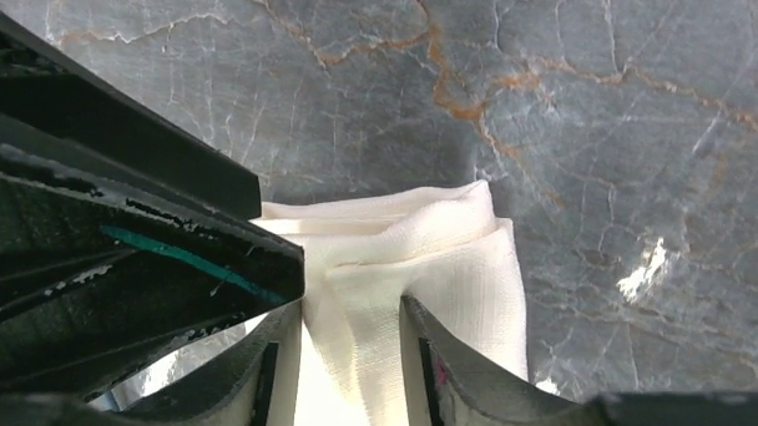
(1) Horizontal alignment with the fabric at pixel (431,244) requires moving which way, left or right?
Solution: Right.
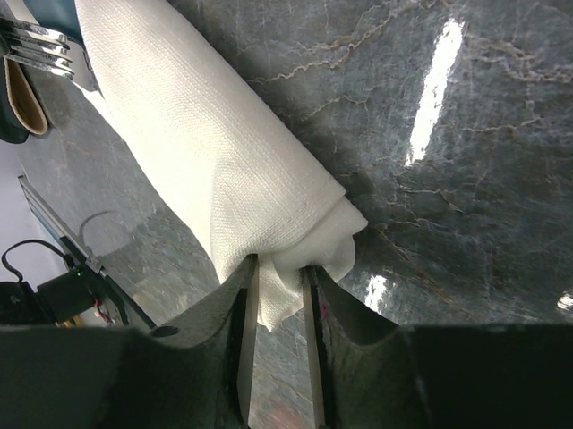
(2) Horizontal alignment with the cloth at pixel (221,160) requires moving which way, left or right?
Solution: Left.
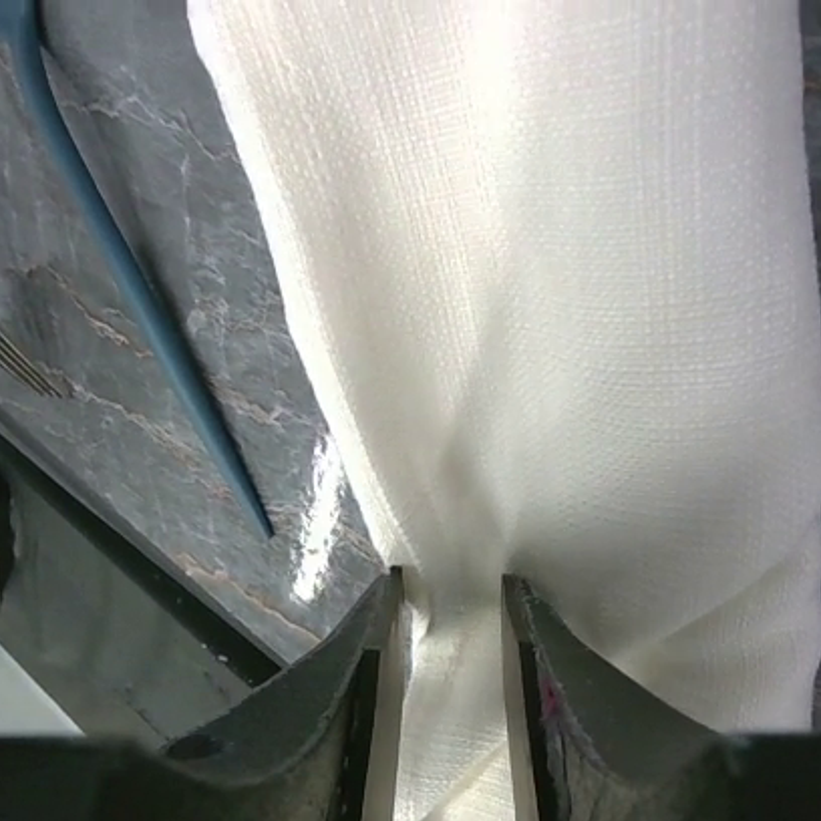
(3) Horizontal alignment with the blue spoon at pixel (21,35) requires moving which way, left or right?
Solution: Left.
